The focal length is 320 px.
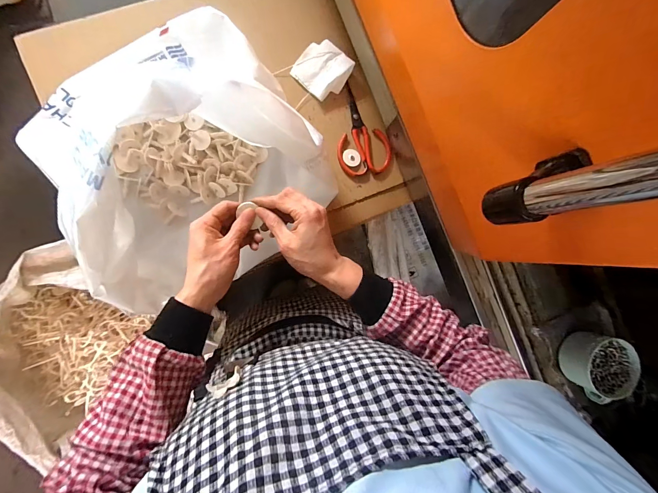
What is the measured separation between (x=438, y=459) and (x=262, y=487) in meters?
0.12

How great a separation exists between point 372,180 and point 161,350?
495mm

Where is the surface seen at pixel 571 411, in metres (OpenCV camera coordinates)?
(0.217, 0.148, 0.290)

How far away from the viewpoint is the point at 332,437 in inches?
9.80

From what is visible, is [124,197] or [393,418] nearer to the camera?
[393,418]

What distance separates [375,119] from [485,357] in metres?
0.50

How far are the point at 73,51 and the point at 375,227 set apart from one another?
85.9 cm

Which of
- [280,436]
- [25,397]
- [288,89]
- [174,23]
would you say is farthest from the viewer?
[25,397]

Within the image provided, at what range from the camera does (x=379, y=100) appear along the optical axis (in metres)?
0.64

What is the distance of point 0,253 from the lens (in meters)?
1.43

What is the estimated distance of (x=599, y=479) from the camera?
199 millimetres

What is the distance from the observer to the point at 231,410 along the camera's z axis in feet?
0.92

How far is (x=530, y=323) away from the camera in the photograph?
1.982 ft

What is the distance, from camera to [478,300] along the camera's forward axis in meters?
0.62

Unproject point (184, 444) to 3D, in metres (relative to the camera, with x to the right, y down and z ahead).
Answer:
(-0.119, 0.164, 0.271)

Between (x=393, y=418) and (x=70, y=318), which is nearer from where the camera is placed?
(x=393, y=418)

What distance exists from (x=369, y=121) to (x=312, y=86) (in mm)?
134

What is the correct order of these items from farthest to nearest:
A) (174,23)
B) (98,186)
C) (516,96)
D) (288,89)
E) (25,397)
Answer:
(25,397)
(288,89)
(174,23)
(98,186)
(516,96)

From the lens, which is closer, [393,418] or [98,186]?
[393,418]

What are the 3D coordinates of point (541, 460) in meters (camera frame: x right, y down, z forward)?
(0.142, 0.143, 0.217)

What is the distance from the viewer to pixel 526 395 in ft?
0.98

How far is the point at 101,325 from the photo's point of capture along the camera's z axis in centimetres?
102.4

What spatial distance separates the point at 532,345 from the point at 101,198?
28.82 inches
